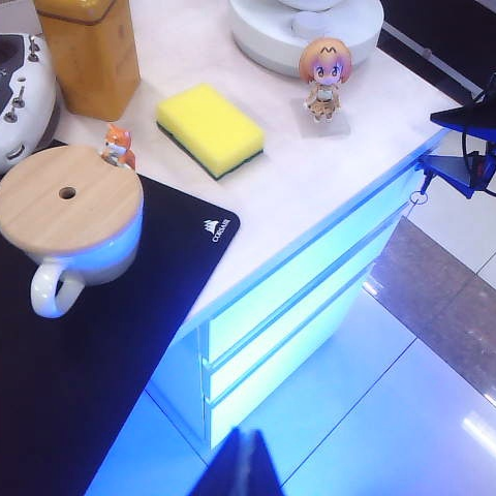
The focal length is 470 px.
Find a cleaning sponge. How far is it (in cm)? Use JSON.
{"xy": [209, 128], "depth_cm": 48.5}
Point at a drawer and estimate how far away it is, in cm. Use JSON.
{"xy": [304, 266], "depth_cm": 55.4}
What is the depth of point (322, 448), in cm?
107.7
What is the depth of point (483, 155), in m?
0.604
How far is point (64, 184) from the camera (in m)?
0.358
